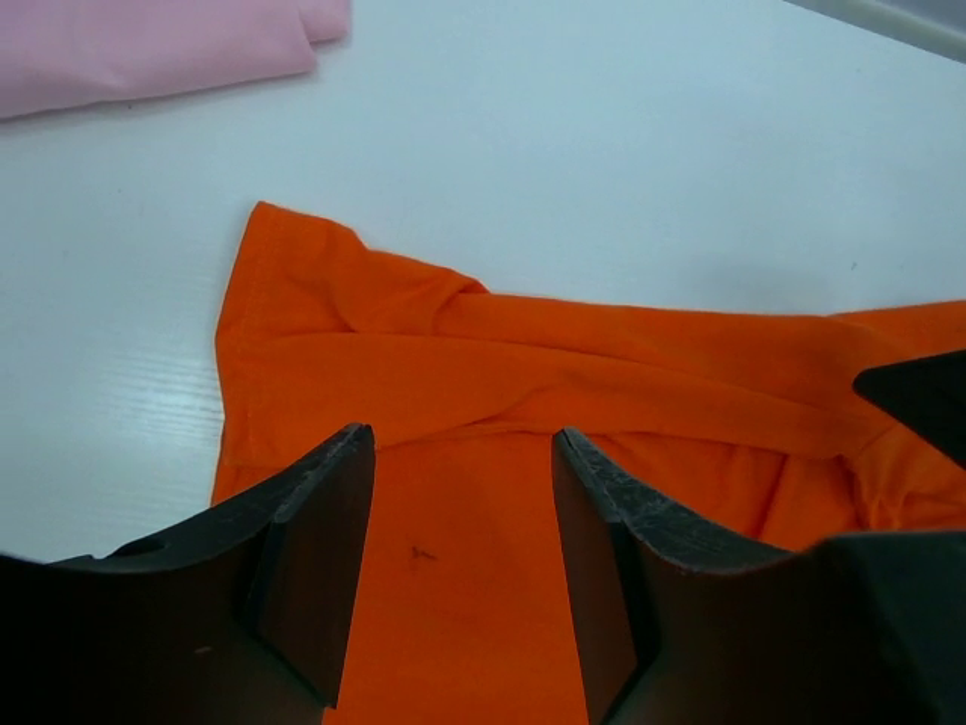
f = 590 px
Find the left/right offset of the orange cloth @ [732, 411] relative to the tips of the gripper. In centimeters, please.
Roughly 15.4 centimeters right.
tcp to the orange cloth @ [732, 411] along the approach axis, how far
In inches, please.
That'd be 4.8 inches.
